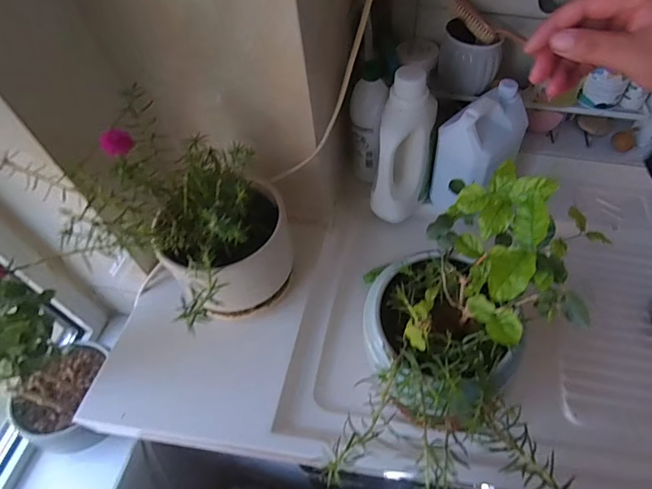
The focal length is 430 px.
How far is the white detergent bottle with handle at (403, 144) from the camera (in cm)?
70.0
